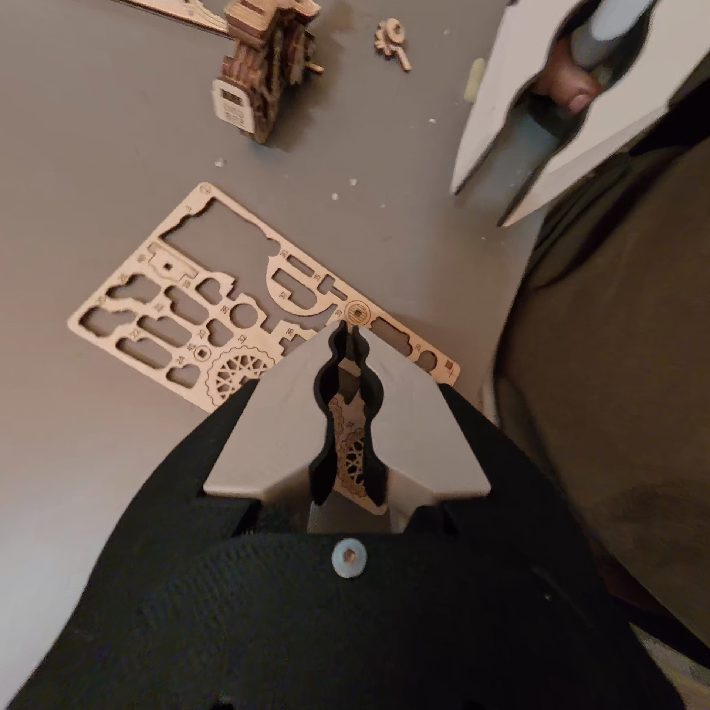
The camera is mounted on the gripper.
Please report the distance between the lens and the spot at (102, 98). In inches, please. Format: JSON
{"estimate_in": 5.6}
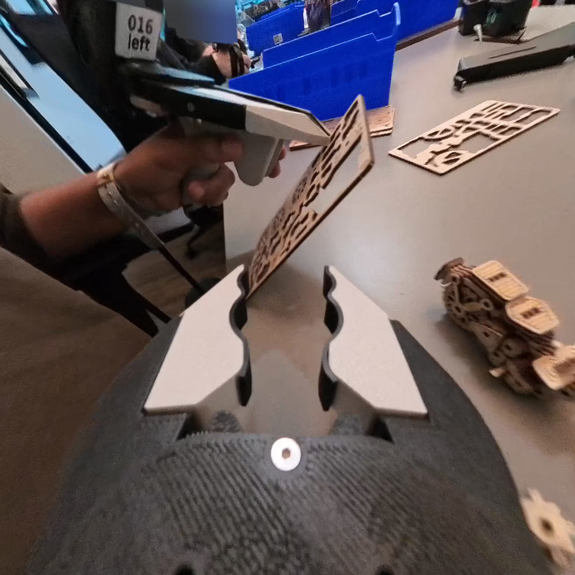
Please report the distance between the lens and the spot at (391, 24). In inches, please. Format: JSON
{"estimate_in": 18.4}
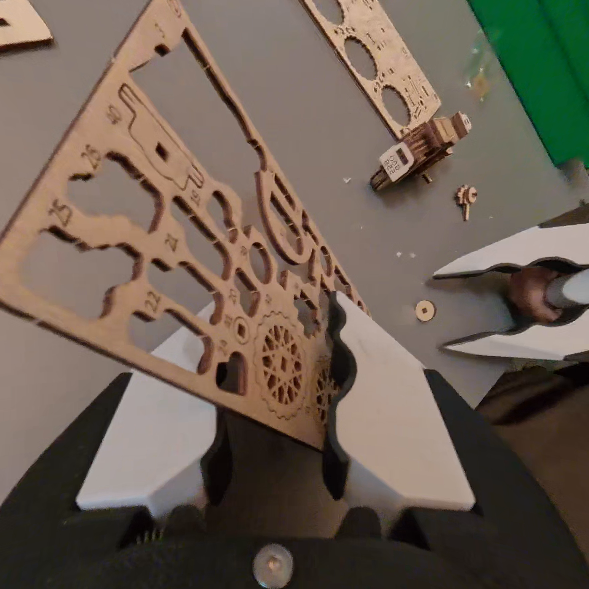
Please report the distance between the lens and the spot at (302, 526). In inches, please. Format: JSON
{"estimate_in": 5.7}
